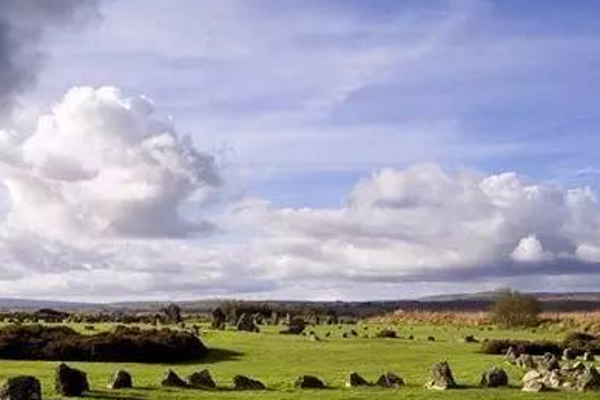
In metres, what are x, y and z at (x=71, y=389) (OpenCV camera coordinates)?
(-7.82, 6.78, 29.87)

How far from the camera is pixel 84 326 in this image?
73766 millimetres

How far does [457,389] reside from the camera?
1252 inches

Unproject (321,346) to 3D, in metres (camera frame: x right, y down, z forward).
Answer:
(1.57, 10.11, 54.97)

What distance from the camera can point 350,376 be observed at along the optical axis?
3432 centimetres

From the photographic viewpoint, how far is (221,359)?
48351 mm

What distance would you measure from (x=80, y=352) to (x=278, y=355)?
1083 centimetres

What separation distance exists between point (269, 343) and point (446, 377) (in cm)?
2687

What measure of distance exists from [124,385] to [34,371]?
7204 mm

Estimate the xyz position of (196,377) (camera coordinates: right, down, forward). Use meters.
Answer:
(-4.08, 7.33, 33.74)

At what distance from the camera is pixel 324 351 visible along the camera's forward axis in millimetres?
51395

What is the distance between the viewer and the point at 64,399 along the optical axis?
96.0ft

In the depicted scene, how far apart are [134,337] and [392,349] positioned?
16.4 meters

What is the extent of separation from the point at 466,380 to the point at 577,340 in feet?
132

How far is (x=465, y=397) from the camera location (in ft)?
95.0

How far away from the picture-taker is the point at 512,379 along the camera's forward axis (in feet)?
123

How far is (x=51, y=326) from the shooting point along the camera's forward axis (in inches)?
2259

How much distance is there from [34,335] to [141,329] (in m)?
8.16
